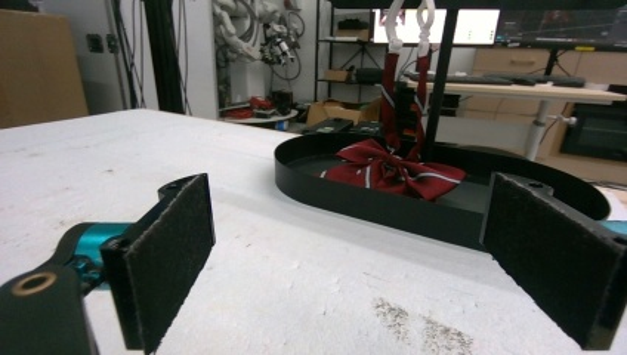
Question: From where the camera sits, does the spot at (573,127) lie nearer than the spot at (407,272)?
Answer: No

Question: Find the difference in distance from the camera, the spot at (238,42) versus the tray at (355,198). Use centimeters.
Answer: Roughly 253.0 centimetres

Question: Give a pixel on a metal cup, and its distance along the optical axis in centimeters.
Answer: Not in this picture

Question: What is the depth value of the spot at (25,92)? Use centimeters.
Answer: Roughly 154.3 centimetres

